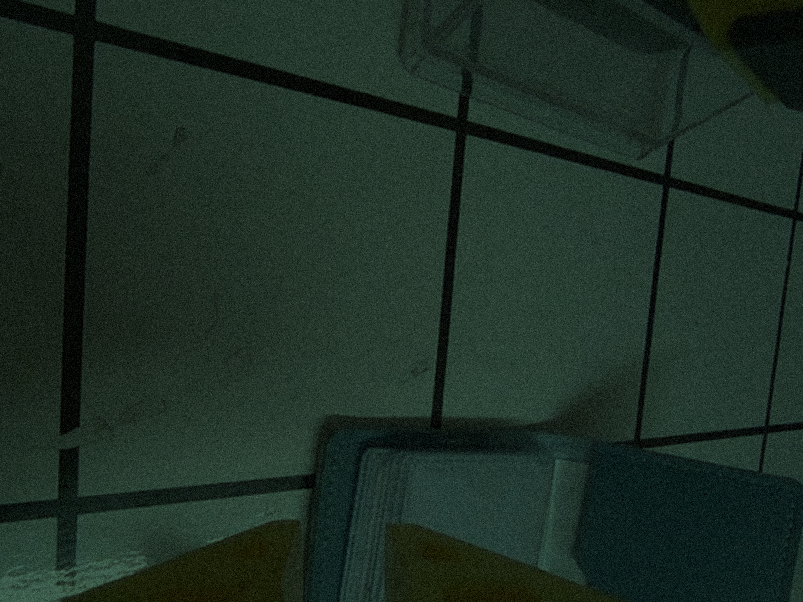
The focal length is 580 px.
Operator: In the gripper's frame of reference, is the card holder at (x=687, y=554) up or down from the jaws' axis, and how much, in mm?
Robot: 63 millimeters down
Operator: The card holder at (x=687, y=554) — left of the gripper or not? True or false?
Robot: False
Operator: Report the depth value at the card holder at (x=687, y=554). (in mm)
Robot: About 173 millimeters
